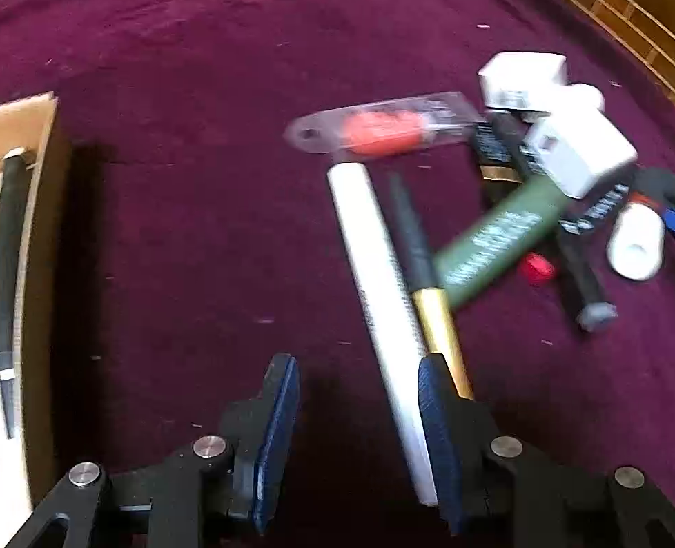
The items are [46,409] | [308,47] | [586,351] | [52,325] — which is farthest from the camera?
[308,47]

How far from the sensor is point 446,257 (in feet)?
0.565

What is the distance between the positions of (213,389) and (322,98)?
0.564 ft

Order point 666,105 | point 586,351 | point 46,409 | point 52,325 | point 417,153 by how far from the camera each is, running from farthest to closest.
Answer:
point 666,105 → point 417,153 → point 586,351 → point 52,325 → point 46,409

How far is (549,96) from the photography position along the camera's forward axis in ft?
0.739

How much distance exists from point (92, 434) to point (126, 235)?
0.284 feet

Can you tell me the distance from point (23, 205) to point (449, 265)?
0.193 meters

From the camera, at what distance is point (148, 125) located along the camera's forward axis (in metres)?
0.203

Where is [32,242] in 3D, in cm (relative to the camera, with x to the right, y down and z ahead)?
(-11.3, -1.0, 12.7)

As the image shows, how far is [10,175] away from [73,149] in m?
0.040

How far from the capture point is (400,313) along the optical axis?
6.29 inches

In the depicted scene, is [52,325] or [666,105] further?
[666,105]

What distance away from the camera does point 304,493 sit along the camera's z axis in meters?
0.131

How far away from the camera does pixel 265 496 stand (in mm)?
70

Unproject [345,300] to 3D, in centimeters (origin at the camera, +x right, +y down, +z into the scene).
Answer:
(0.3, 1.1, 17.0)

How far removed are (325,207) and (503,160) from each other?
9.6 cm

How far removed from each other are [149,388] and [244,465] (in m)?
0.085

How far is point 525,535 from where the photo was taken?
54mm

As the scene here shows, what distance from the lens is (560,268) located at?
0.180m

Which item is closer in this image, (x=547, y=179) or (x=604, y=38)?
(x=547, y=179)

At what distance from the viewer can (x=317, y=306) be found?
167mm

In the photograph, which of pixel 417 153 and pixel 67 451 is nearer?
pixel 67 451

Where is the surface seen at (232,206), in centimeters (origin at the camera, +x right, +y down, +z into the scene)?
(-4.7, -3.0, 18.5)
